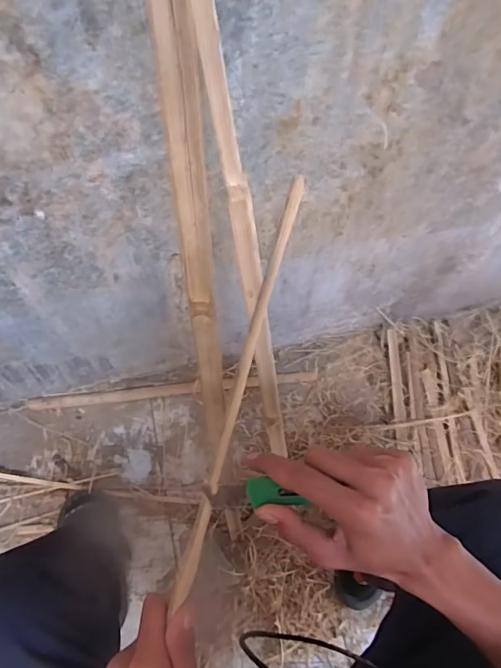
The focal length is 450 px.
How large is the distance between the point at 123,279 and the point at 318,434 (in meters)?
0.535

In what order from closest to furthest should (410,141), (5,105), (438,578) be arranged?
(438,578) < (5,105) < (410,141)

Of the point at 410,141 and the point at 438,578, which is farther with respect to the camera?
the point at 410,141

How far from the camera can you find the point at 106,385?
1.075 meters

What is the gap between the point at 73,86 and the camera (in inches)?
22.13

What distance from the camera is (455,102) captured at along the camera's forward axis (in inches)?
27.93

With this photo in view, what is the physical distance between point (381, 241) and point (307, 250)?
0.499 ft

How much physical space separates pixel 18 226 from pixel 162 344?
0.417 m

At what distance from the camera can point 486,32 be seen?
62.8cm

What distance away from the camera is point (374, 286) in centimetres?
102.9

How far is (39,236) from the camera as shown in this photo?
0.723 m

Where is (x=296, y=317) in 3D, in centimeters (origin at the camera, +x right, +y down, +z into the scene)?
(10.3, -2.8, 105.1)

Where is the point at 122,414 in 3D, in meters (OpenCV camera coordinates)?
(-0.305, 0.198, 1.053)

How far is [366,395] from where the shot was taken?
1.069m

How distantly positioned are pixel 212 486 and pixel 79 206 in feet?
1.751

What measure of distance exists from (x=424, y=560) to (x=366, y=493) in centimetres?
8.2

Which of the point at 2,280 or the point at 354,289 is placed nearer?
the point at 2,280

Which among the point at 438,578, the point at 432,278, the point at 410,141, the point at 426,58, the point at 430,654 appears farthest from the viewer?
the point at 432,278

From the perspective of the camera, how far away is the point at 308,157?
0.727m

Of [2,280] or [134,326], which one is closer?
[2,280]

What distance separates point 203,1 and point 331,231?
446 millimetres

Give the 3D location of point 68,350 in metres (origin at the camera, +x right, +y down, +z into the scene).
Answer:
(-0.384, 0.043, 0.943)

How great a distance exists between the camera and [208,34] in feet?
1.579
